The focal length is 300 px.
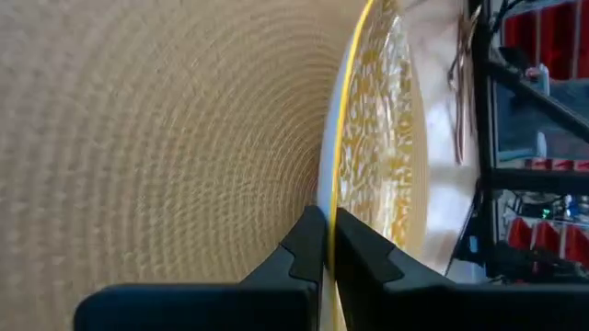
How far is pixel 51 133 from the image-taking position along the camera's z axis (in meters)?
0.09

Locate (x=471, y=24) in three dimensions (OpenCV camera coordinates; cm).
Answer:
(27.5, -22.7, 46.4)

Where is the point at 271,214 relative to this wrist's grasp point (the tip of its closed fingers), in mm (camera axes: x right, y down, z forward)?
(-23, 5, 47)

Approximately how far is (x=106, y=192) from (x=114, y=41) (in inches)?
1.97

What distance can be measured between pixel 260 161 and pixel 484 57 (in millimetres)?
516

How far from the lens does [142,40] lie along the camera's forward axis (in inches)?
4.09

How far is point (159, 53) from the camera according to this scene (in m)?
0.11

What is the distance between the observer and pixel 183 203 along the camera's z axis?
0.12 meters

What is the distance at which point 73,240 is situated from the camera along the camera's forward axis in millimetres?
92

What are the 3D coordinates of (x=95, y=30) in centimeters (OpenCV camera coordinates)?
(-6.4, -4.4, 9.3)

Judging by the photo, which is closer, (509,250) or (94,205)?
(94,205)

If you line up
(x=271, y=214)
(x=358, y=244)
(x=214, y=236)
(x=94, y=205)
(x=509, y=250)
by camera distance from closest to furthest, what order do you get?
1. (x=358, y=244)
2. (x=94, y=205)
3. (x=214, y=236)
4. (x=271, y=214)
5. (x=509, y=250)

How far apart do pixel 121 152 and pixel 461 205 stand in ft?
1.74

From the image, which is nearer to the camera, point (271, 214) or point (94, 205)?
point (94, 205)

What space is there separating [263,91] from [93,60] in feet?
0.24

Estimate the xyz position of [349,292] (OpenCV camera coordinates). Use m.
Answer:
(0.013, 0.032, 0.076)

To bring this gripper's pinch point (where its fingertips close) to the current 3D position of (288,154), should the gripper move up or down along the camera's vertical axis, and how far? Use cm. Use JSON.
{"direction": "up", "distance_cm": 2.7}

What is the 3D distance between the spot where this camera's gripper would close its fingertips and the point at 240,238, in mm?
51

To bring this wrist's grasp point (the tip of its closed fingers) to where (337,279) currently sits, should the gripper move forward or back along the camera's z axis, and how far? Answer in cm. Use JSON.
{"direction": "back", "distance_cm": 2.1}

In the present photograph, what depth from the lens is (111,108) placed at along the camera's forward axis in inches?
3.86

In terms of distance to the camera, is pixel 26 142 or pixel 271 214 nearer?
pixel 26 142

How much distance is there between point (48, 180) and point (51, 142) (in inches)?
0.45

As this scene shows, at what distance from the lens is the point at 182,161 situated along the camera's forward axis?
11.8 centimetres

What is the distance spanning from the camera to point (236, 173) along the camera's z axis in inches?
5.42

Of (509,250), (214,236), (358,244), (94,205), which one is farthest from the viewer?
(509,250)

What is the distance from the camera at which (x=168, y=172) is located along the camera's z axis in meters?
0.11
